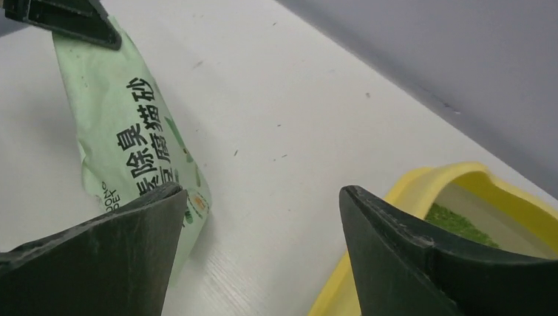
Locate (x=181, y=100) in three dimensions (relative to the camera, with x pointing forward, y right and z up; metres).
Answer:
(0.539, -0.168, 0.100)

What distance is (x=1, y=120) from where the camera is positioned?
462mm

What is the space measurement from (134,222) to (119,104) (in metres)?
0.238

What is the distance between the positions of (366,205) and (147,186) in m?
0.226

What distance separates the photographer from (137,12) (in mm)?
631

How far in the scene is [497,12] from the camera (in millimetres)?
489

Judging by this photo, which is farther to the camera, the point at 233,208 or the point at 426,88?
the point at 426,88

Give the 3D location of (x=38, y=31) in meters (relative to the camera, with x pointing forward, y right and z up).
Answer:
(0.560, -0.445, 0.234)

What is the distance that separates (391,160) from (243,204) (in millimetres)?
265

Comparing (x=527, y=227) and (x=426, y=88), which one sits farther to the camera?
(x=426, y=88)

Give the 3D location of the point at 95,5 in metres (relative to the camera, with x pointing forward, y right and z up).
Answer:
(0.298, -0.179, 0.149)

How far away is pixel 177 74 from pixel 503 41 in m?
0.545

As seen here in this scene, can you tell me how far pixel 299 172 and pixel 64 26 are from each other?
354mm

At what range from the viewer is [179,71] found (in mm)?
570

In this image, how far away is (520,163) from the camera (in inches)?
23.83

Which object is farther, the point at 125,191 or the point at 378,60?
the point at 378,60

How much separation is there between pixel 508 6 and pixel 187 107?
0.519m

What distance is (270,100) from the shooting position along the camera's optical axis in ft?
1.880

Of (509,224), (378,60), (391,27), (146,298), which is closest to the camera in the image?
(146,298)

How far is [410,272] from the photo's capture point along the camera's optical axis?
81mm

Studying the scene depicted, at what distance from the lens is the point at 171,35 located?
0.614m

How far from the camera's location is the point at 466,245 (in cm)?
8.0

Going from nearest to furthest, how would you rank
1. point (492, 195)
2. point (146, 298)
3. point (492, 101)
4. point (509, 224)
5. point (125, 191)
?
point (146, 298), point (125, 191), point (492, 195), point (509, 224), point (492, 101)
